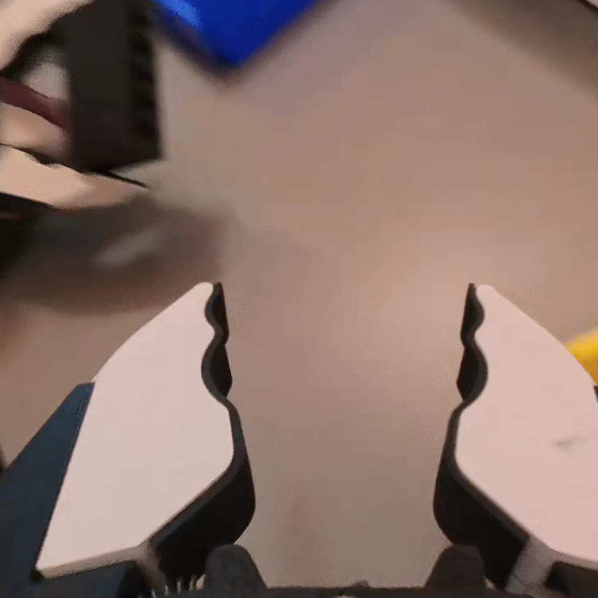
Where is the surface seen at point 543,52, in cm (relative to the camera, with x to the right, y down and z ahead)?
(19.6, -19.4, 34.2)

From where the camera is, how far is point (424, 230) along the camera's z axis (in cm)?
31.3

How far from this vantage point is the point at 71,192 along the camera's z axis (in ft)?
0.912

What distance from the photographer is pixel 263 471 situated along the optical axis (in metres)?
0.281

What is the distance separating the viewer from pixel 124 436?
8.0cm

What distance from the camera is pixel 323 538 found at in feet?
0.838

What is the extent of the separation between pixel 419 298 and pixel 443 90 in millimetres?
181

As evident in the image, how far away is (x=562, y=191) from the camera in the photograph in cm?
29.3

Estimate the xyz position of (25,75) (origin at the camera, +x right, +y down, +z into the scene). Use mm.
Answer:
(-163, -135, 299)

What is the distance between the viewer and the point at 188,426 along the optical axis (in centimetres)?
8.1

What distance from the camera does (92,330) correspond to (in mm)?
363

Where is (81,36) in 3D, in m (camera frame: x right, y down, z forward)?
(-0.110, -0.136, 0.253)

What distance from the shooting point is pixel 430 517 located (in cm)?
24.2
